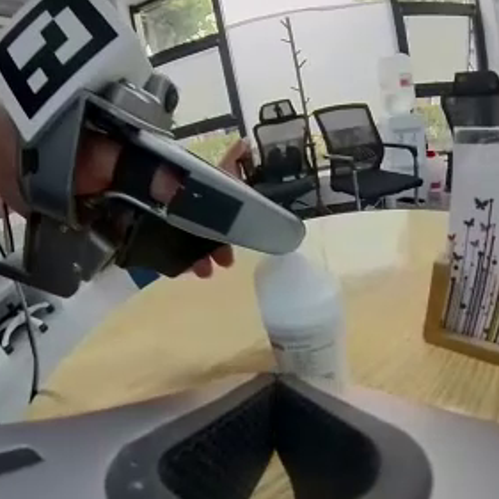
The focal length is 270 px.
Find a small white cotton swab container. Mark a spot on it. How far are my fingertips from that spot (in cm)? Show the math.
Where the fingertips would meet: pixel (260, 369), depth ~ 10.7 cm
Small white cotton swab container: pixel (300, 309), depth ~ 12.5 cm
Forward = object depth - fingertip depth = 12.5 - 10.7 = 1.8 cm
Right of the fingertips ~ 1.9 cm
Down from the fingertips ~ -2.1 cm
Distance = sqrt(forward**2 + right**2 + down**2) = sqrt(1.8**2 + 1.9**2 + (-2.1)**2) = 3.4 cm
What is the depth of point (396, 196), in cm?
207.9
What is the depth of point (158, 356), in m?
0.223
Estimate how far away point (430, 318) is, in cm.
17.8
